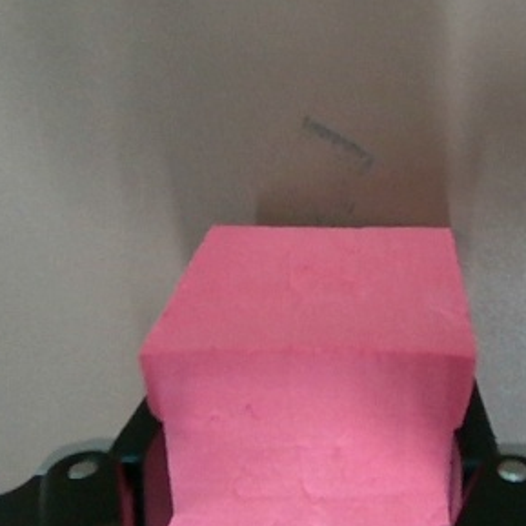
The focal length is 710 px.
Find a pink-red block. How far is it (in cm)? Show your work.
Location: (308, 357)
Opposite edges: (153, 411), (463, 411)
Apparent size = 463 - 153 = 310 px
Real size ≈ 5.8 cm
Distance = focal length × real size / apparent size = 710 × 5.8 / 310 = 13.3 cm
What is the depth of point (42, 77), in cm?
18.5
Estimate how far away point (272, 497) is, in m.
0.13
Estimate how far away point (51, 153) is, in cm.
19.1
